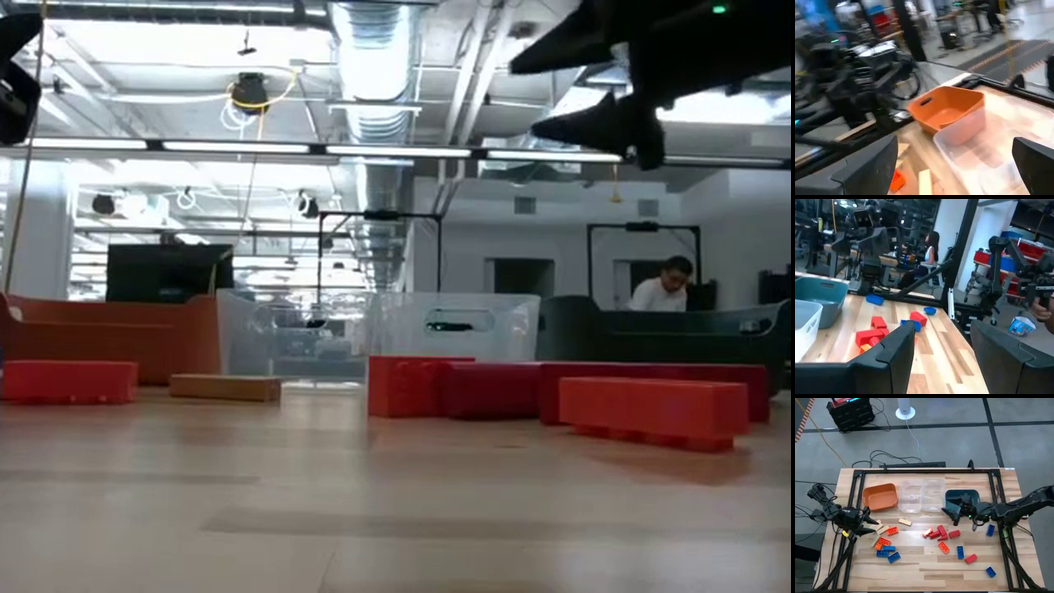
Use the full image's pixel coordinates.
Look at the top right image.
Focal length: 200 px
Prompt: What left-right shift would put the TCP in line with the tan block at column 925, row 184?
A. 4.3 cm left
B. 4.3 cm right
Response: A. 4.3 cm left

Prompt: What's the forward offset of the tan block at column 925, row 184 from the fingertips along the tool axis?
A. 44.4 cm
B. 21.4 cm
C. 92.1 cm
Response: B. 21.4 cm

